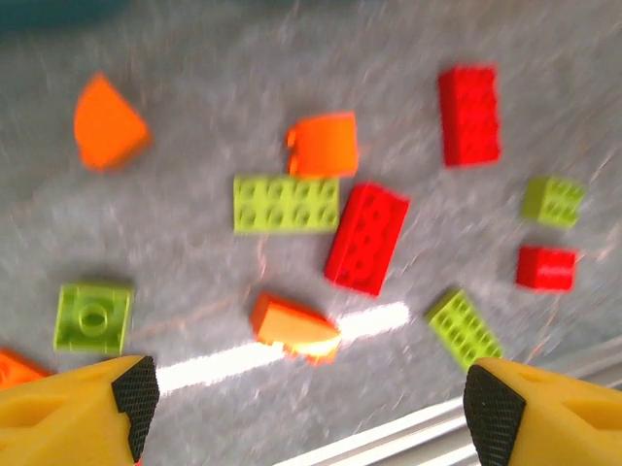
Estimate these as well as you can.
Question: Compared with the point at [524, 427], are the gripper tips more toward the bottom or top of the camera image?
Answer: top

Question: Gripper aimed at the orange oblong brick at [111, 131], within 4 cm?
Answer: no

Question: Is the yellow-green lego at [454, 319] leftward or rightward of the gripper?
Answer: right

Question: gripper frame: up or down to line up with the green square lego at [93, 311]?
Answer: down

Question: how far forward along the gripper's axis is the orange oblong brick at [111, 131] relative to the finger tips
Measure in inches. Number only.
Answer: 4.4

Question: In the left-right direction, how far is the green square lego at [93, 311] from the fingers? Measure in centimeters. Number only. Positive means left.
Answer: 11.1

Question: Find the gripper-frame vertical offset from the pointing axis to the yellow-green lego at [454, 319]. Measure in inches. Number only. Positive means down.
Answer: 3.8

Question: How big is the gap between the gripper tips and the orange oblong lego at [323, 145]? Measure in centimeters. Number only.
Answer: 14.7

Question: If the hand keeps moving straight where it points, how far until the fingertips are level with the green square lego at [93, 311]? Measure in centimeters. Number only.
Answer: 8.6

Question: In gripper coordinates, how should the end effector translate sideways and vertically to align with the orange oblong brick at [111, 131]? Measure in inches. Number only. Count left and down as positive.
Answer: 3.7, -1.5

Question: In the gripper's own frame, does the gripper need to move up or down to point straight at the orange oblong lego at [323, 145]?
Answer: up

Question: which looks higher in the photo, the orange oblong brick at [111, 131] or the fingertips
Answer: the orange oblong brick at [111, 131]

